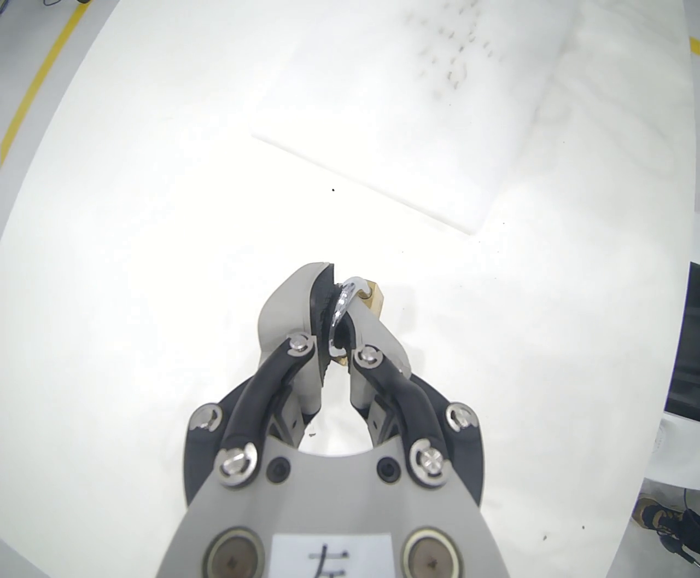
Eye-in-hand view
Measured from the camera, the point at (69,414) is 0.20 m away.
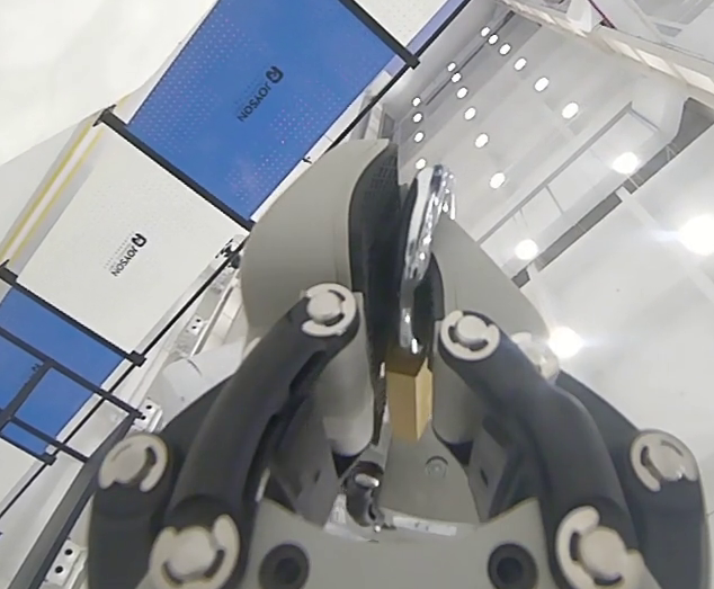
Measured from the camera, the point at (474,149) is 7.85 m away.
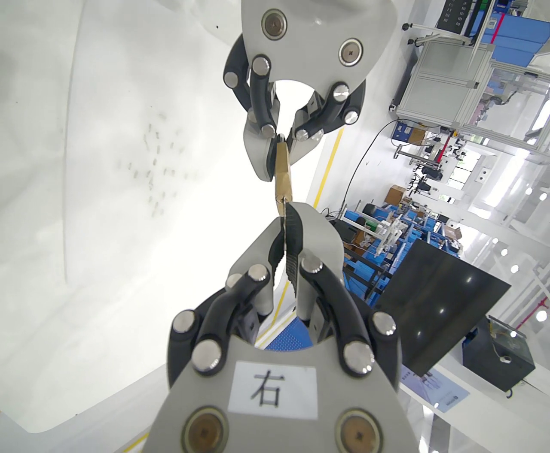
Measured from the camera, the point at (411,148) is 4.18 m away.
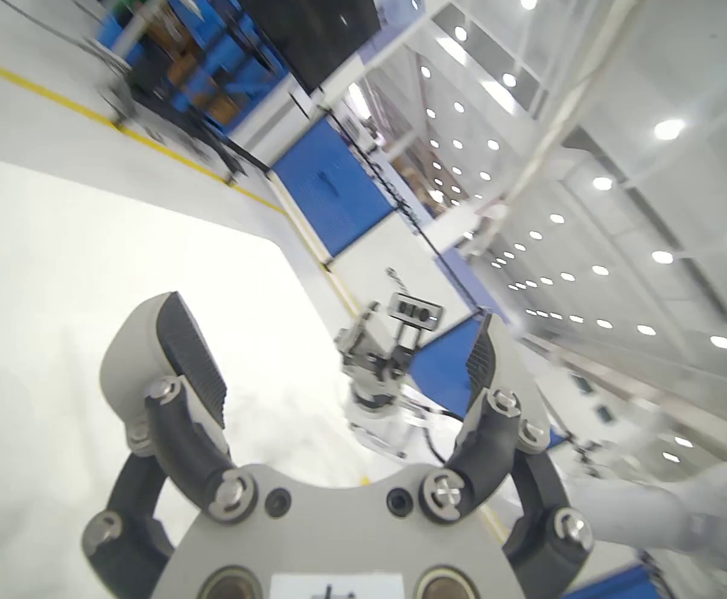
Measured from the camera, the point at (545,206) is 5.73 m away.
